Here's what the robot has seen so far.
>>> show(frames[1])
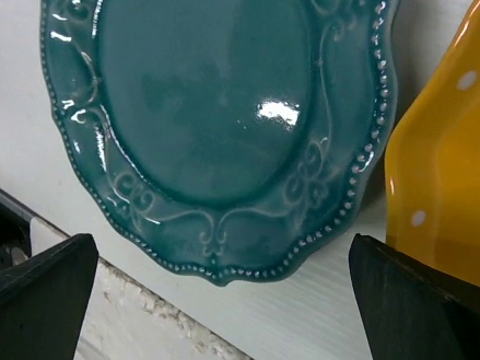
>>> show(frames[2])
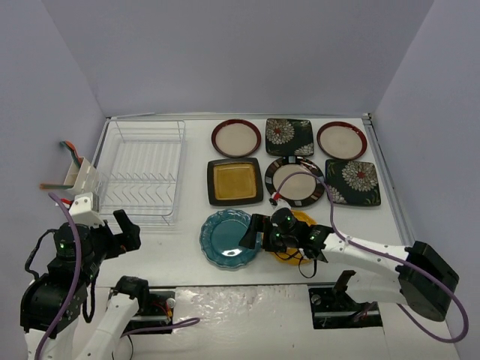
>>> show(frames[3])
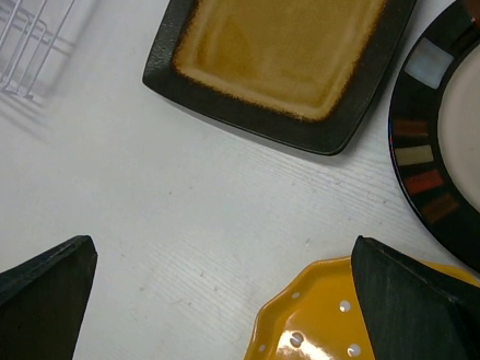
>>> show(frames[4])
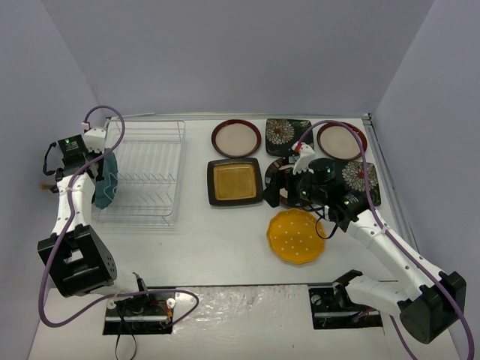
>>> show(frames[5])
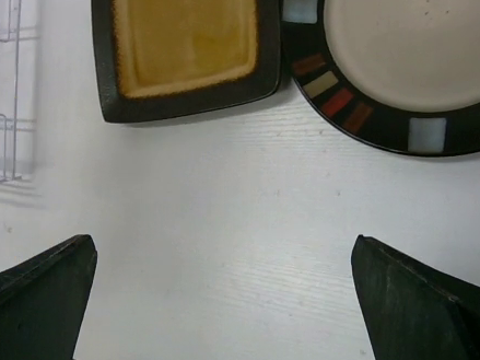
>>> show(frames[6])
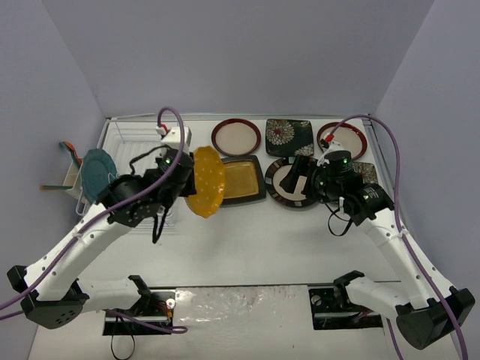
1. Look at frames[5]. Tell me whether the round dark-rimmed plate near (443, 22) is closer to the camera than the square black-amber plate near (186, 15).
Yes.
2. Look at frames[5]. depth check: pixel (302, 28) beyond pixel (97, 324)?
No.
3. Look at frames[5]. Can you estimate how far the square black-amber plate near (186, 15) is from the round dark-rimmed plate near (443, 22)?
21.9 centimeters.
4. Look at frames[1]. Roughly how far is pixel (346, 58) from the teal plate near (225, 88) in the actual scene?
6.4 centimeters.
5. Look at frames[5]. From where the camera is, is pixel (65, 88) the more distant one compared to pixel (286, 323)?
Yes.
